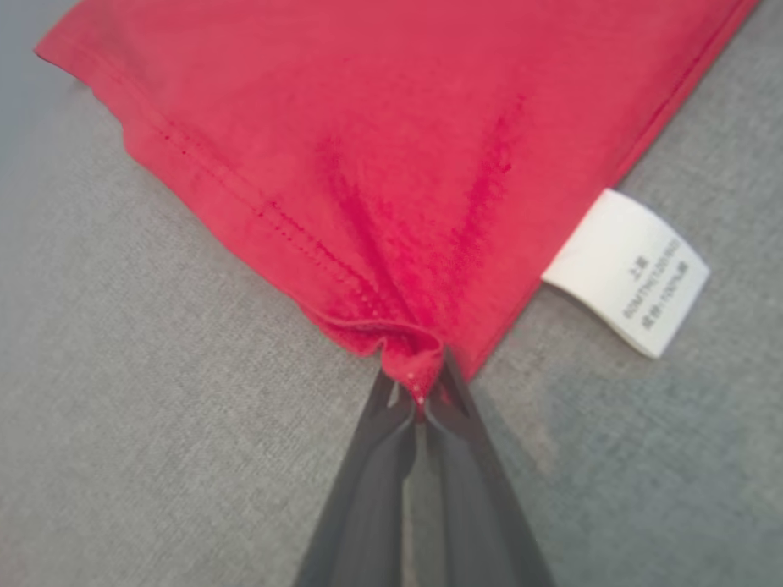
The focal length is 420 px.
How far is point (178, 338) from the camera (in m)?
0.131
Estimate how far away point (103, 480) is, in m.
0.125
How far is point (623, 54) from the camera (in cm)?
10.6
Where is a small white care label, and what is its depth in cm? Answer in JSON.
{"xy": [628, 267], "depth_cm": 8.9}
